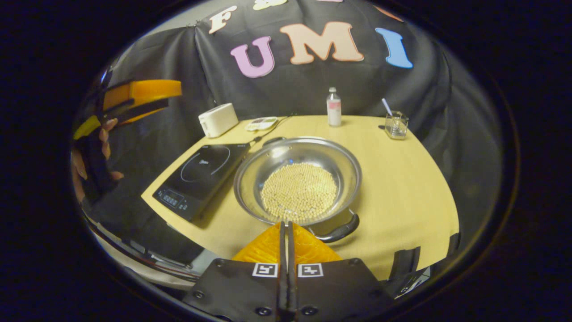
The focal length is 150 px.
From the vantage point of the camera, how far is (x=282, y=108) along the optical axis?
31.77 inches

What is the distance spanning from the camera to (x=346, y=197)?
0.272 m

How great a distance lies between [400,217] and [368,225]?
0.274 ft

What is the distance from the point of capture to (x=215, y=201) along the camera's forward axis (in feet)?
1.124

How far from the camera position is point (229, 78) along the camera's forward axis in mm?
720

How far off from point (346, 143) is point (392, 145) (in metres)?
0.187

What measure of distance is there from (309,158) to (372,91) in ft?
1.879

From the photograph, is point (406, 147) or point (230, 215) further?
point (406, 147)

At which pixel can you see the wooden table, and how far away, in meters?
(402, 179), 0.299 meters

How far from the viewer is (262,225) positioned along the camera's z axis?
0.907ft

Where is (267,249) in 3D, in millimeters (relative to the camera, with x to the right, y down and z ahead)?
(-14, 73, 91)

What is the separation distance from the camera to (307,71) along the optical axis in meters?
0.590

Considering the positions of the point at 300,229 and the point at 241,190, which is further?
the point at 241,190

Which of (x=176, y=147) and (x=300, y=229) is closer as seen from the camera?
(x=300, y=229)

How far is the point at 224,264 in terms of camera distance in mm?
60

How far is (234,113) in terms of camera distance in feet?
2.627

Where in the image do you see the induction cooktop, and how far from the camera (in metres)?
[201,176], 0.365 metres

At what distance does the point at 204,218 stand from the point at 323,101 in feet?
2.586

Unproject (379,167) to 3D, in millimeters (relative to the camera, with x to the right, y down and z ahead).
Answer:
(272, 7, 357)
